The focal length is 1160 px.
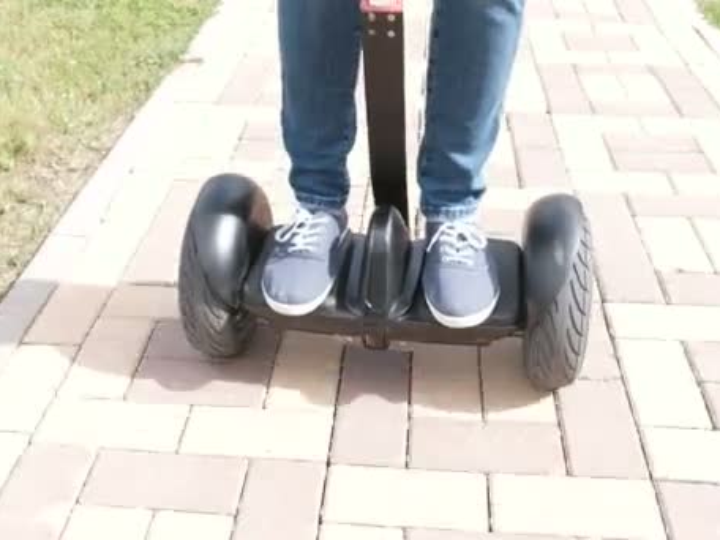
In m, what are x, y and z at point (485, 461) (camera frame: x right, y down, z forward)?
(0.22, 0.34, 2.07)

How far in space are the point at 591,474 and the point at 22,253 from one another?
4.77 feet

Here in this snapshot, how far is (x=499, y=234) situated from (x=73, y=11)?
2.33m

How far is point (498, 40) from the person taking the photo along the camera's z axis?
79.5 inches

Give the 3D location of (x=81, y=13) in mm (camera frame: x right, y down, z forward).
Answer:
(-1073, -988, 4454)

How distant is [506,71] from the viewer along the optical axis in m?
2.08

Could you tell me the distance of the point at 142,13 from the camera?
14.6 feet

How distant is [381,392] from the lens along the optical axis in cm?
225

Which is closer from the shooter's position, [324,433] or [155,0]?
[324,433]

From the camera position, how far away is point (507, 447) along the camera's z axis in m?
2.10

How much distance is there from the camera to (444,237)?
2.16m

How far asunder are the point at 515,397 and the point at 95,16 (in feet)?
9.26

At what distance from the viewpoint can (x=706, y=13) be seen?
4715 mm

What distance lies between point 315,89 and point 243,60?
6.61ft

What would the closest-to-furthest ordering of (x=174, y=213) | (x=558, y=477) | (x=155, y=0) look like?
1. (x=558, y=477)
2. (x=174, y=213)
3. (x=155, y=0)

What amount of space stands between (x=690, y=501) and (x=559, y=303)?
0.40 metres

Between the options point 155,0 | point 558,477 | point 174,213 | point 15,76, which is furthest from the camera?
point 155,0

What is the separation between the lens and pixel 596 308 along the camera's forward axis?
2556mm

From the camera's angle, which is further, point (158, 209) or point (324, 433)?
point (158, 209)

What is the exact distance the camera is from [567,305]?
82.4 inches

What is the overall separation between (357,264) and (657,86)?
2.08 meters

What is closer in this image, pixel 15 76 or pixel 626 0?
pixel 15 76

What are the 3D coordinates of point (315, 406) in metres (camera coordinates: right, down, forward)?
(-0.09, 0.26, 2.21)
